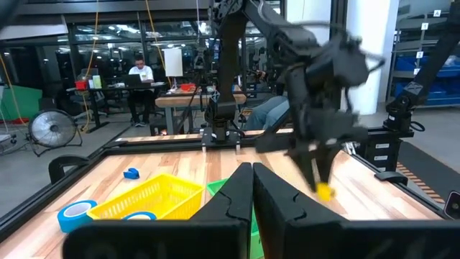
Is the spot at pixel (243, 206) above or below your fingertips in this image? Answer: In the image, the spot at pixel (243, 206) is below the fingertips.
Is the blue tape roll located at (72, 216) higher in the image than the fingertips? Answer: No.
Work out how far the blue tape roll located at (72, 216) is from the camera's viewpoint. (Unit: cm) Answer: The camera is 39 cm from the blue tape roll located at (72, 216).
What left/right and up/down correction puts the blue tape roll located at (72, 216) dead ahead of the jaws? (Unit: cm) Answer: 28 cm left and 21 cm down, then it's aligned.
